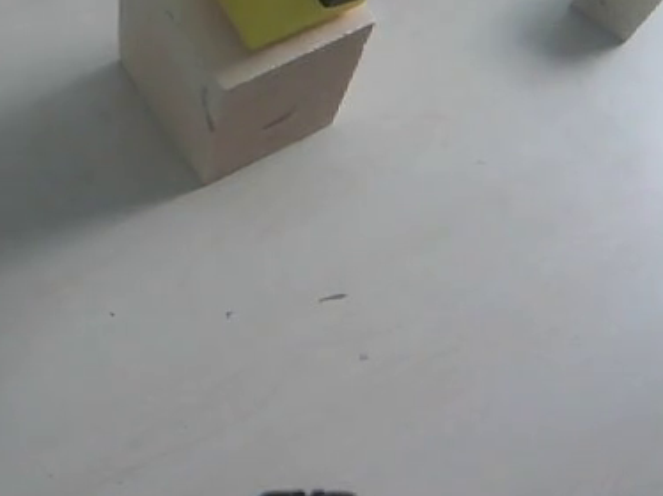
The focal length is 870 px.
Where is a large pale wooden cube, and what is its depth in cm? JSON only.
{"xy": [233, 103], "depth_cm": 36.1}
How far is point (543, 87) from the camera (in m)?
0.483
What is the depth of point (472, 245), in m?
0.440
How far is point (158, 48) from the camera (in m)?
0.381
